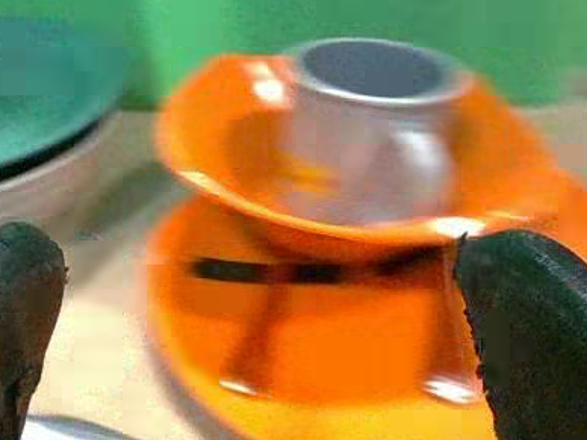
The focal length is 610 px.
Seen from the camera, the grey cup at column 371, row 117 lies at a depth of 24.6 cm.
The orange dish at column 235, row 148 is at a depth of 31.1 cm.
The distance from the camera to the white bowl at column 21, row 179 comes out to 28.1 cm.
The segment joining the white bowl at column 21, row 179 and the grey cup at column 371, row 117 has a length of 16.6 cm.
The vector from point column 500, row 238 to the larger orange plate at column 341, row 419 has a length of 13.7 cm.
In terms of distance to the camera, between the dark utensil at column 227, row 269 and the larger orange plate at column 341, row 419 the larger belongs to the dark utensil.
